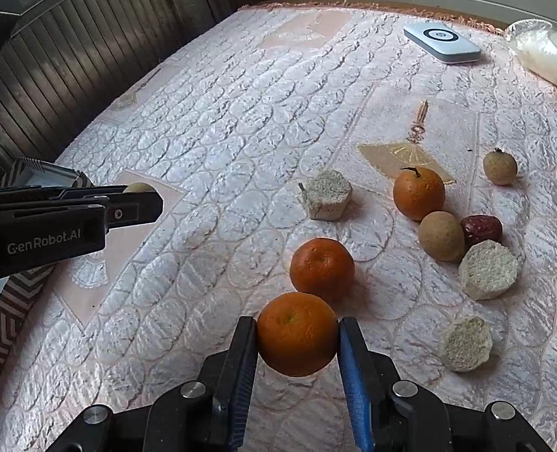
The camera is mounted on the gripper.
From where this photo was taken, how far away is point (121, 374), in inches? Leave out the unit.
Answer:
6.9
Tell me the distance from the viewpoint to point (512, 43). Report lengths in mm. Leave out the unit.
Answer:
254
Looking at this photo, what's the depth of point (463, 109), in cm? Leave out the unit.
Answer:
24.4
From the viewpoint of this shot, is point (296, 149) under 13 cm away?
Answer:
no
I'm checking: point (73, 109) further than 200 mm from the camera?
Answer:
yes
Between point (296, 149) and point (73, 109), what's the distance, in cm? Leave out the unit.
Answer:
46.6
